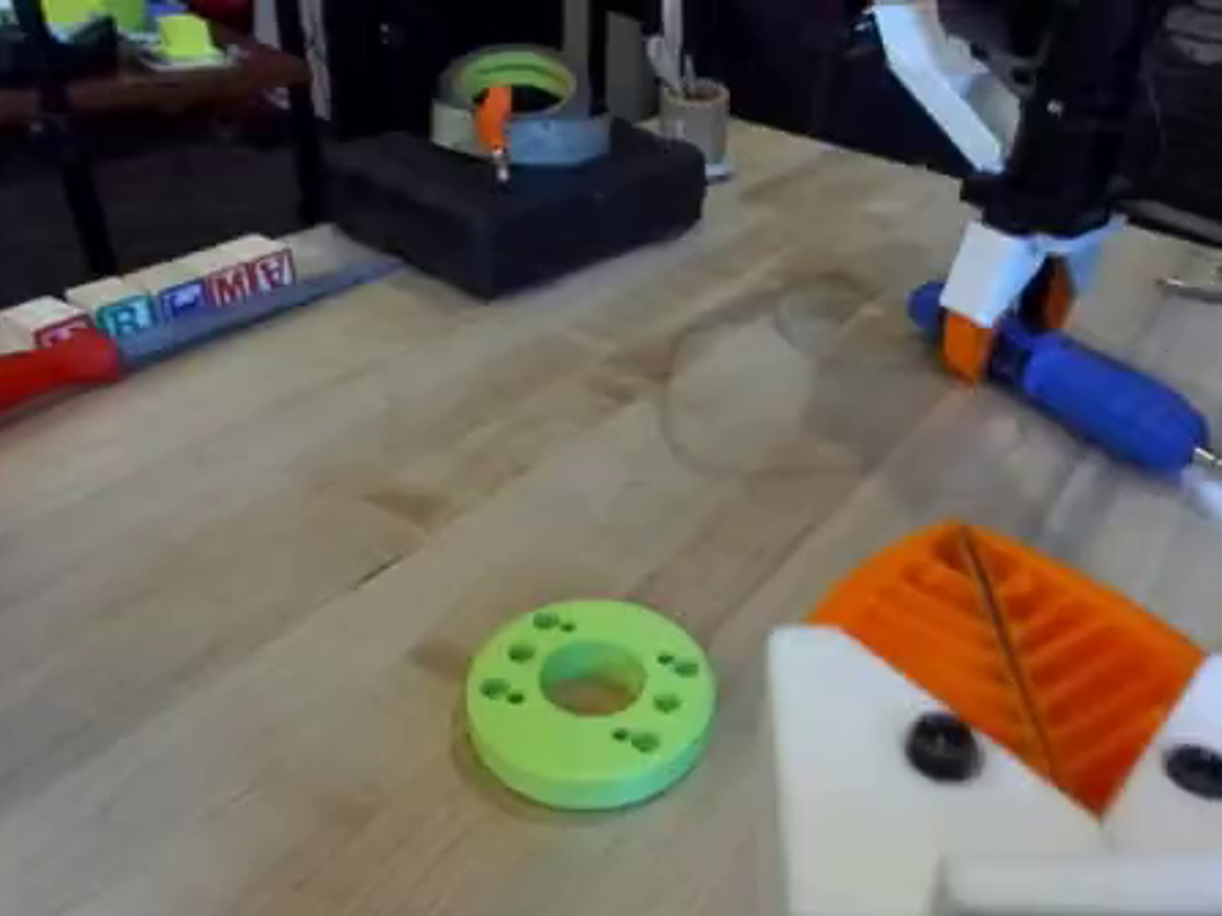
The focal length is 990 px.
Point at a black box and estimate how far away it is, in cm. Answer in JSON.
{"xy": [512, 190], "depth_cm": 64.5}
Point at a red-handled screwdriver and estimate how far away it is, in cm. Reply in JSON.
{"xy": [20, 370], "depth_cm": 48.3}
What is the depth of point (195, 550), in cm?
42.5
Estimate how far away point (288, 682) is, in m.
0.371
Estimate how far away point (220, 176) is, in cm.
278.9
